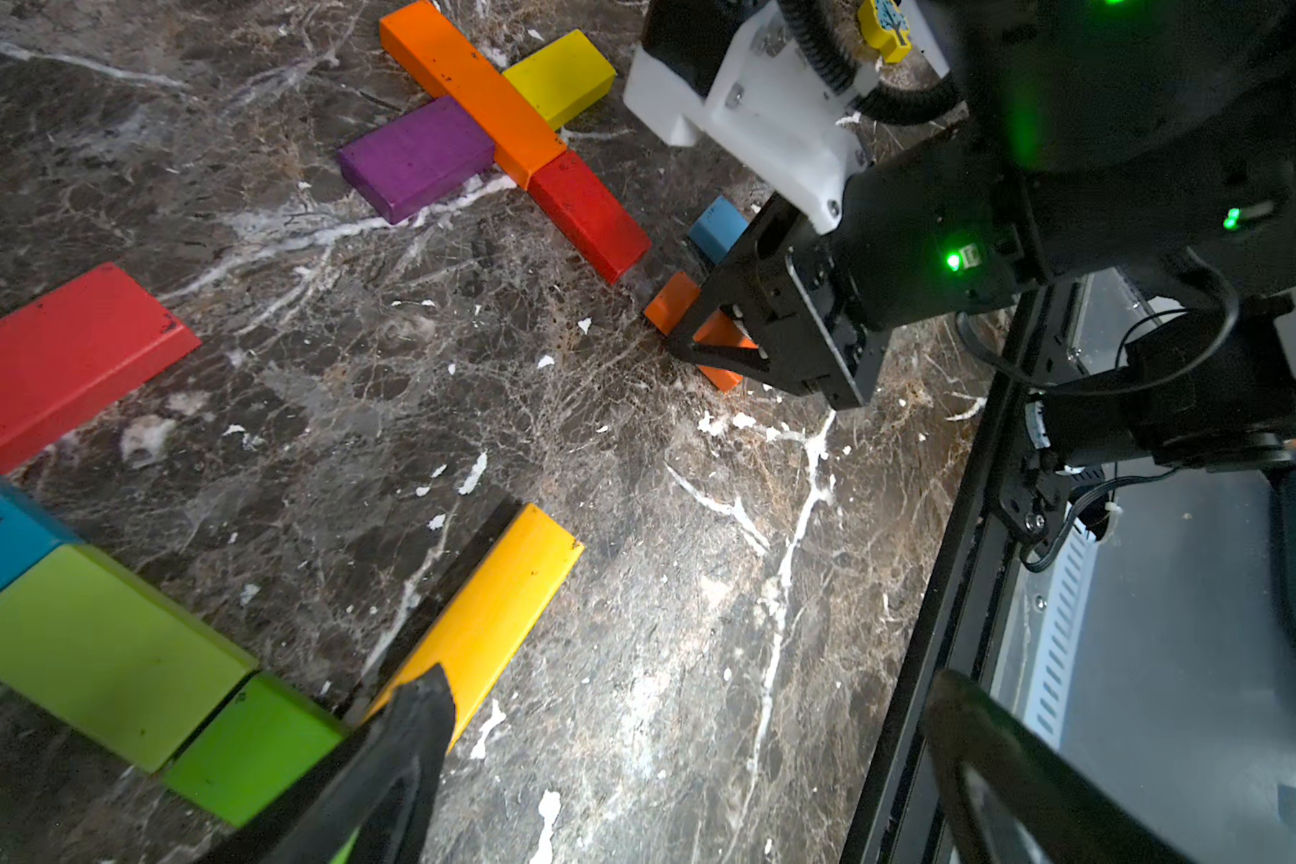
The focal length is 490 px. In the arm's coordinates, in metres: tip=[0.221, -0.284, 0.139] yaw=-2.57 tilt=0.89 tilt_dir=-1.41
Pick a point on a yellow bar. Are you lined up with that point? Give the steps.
Yellow bar: at (472, 640)
Spot straight below the gripper: (548, 640)
Error right in the image ≈ -0.030 m
Error up in the image ≈ 0.003 m
Image right, in the arm's axes = (cos(yaw), sin(yaw)) = (cos(-2.57), sin(-2.57)) = (-0.841, -0.541)
Image up, in the arm's axes = (-sin(yaw), cos(yaw)) = (0.541, -0.841)
Move = error right × image right + error up × image up = -0.030 × (-0.841, -0.541) + 0.003 × (0.541, -0.841) = (0.027, 0.014) m
New position = tip + move = (0.221, -0.284) + (0.027, 0.014) = (0.248, -0.270) m
Length of the move = √(0.027² + 0.014²) = 0.030 m
Lined up (within 0.02 m)? 0.030 ≥ 0.02, so no
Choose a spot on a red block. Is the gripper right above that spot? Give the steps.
Red block: at (569, 190)
Spot straight below the gripper: (548, 640)
Error right in the image ≈ -0.008 m (as if seen from straight overhead; perspective puts the point's pixel right of the landing spot)
Error up in the image ≈ 0.196 m
Image right, in the arm's axes = (cos(yaw), sin(yaw)) = (cos(-2.57), sin(-2.57)) = (-0.841, -0.541)
Image up, in the arm's axes = (-sin(yaw), cos(yaw)) = (0.541, -0.841)
Move = error right × image right + error up × image up = -0.008 × (-0.841, -0.541) + 0.196 × (0.541, -0.841) = (0.113, -0.161) m
New position = tip + move = (0.221, -0.284) + (0.113, -0.161) = (0.334, -0.445) m
Length of the move = √(0.113² + (-0.161)²) = 0.197 m
Lined up (within 0.02 m)? 0.197 ≥ 0.02, so no
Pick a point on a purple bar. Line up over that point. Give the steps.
Purple bar: at (434, 148)
Spot straight below the gripper: (548, 640)
Error right in the image ≈ -0.069 m
Error up in the image ≈ 0.194 m
Image right, in the arm's axes = (cos(yaw), sin(yaw)) = (cos(-2.57), sin(-2.57)) = (-0.841, -0.541)
Image up, in the arm's axes = (-sin(yaw), cos(yaw)) = (0.541, -0.841)
Move = error right × image right + error up × image up = -0.069 × (-0.841, -0.541) + 0.194 × (0.541, -0.841) = (0.163, -0.126) m
New position = tip + move = (0.221, -0.284) + (0.163, -0.126) = (0.384, -0.410) m
Length of the move = √(0.163² + (-0.126)²) = 0.206 m
Lined up before moving (within 0.02 m)? 0.206 ≥ 0.02, so no
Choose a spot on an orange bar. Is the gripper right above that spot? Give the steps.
Orange bar: at (420, 37)
Spot straight below the gripper: (548, 640)
Error right in the image ≈ -0.083 m
Error up in the image ≈ 0.248 m
Image right, in the arm's axes = (cos(yaw), sin(yaw)) = (cos(-2.57), sin(-2.57)) = (-0.841, -0.541)
Image up, in the arm's axes = (-sin(yaw), cos(yaw)) = (0.541, -0.841)
Move = error right × image right + error up × image up = -0.083 × (-0.841, -0.541) + 0.248 × (0.541, -0.841) = (0.204, -0.164) m
New position = tip + move = (0.221, -0.284) + (0.204, -0.164) = (0.425, -0.448) m
Length of the move = √(0.204² + (-0.164)²) = 0.262 m
Lined up (within 0.02 m)? 0.262 ≥ 0.02, so no
